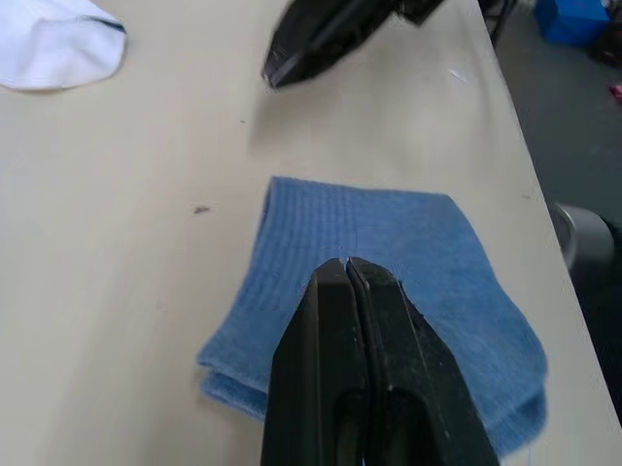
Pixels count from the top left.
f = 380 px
1. Please tell me whether point (372, 251) or point (599, 239) is farther from the camera.
point (599, 239)
2. Going by depth from the camera, is point (203, 416) the nearer one relative to point (319, 213)?
yes
3. From the camera's viewpoint, is point (465, 316) closer in than point (423, 209)?
yes
4. Need depth of point (274, 269) from the camera. Report lengths in metres.
0.137
5. Let me check the distance from point (372, 251) to point (319, 213). Report lengths in metres.
0.027
6. How far is point (465, 316) from point (599, 239) (metres)?
0.253
7. Point (423, 209) from point (274, 269), distance (metres)?
0.071
